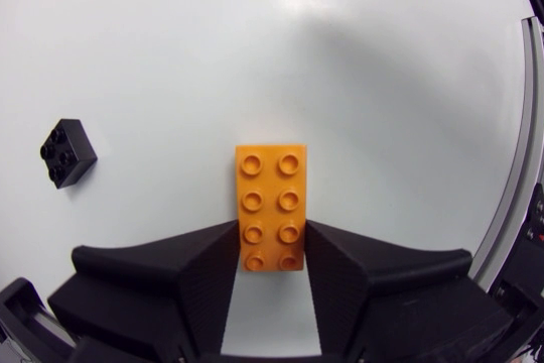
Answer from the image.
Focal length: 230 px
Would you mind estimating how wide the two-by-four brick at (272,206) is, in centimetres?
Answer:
3.2cm.
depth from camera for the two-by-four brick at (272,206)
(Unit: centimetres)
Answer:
10.2cm.
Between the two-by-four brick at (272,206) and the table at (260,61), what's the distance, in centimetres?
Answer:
7.4cm.
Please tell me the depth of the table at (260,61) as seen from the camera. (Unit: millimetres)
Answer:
113mm.
